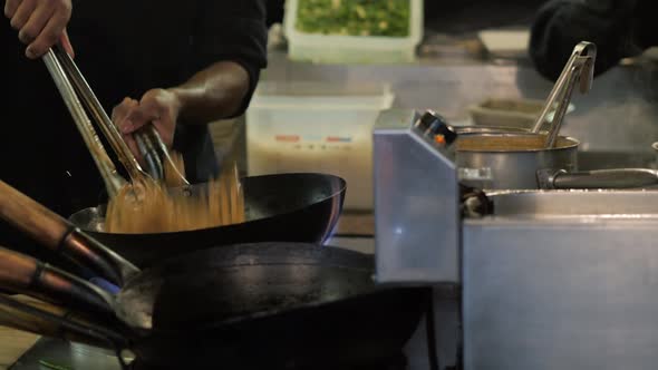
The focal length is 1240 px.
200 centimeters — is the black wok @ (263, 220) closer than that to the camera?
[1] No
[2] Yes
[2]

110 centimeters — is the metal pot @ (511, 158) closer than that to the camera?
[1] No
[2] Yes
[1]

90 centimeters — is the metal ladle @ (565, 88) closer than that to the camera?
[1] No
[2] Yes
[1]

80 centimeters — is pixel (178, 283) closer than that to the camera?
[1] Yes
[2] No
[2]

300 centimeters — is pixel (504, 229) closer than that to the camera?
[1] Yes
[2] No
[1]

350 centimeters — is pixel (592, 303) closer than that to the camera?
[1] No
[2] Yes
[2]

